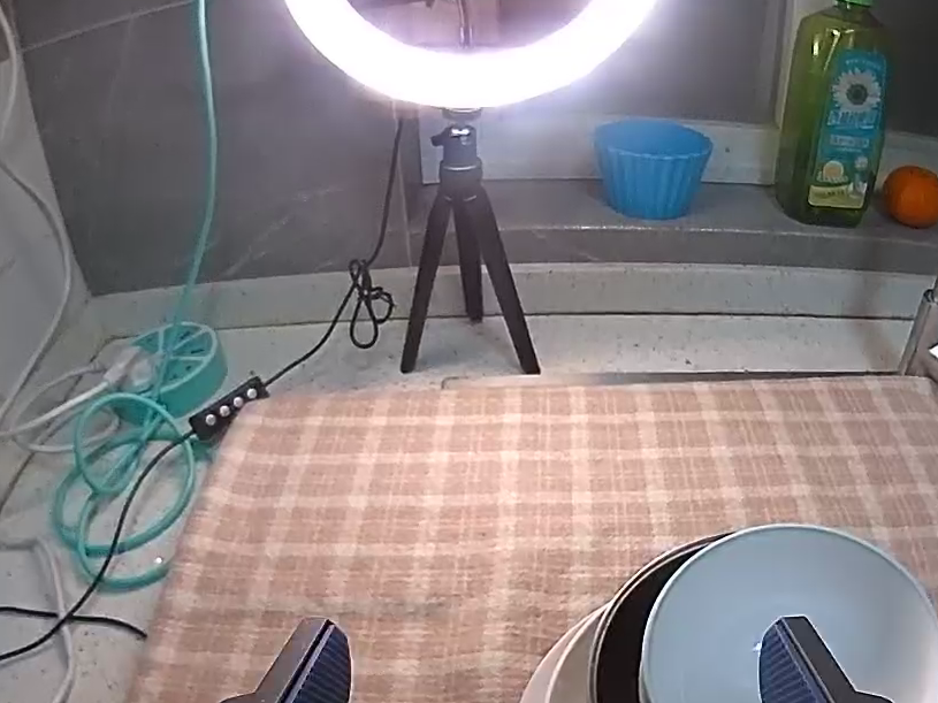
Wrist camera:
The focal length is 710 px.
from the camera's view, the orange near x=915, y=196 is, relative to the blue cup, on the right.
If the robot picked up the green soap bottle, it would carry it to the blue cup by moving it to the left in the frame.
